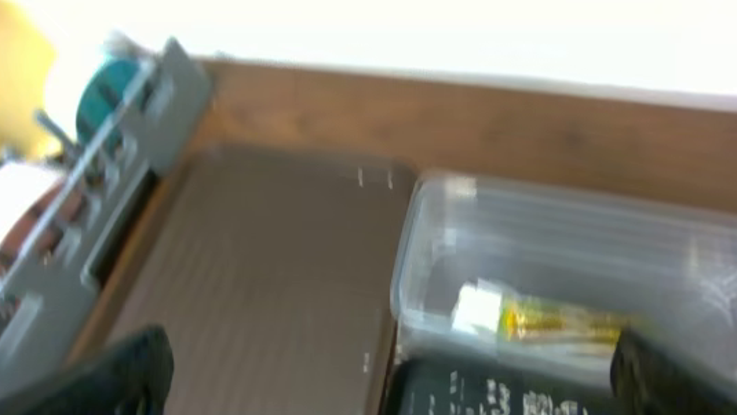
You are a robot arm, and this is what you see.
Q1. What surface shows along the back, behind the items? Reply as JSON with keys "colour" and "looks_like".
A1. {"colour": "brown", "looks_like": "wood"}

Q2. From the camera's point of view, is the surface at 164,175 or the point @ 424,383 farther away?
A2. the surface at 164,175

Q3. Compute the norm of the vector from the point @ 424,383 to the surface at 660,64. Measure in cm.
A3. 44.5 cm

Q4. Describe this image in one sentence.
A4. A blurry close view of a clear plastic container holding a yellow-wrapped item, beside a dark brown ribbed panel and a grey slotted rack, with dark gripper tips at the lower edges.

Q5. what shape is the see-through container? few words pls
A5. Rectangular with rounded corners

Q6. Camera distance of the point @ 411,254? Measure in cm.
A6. 37.2 cm

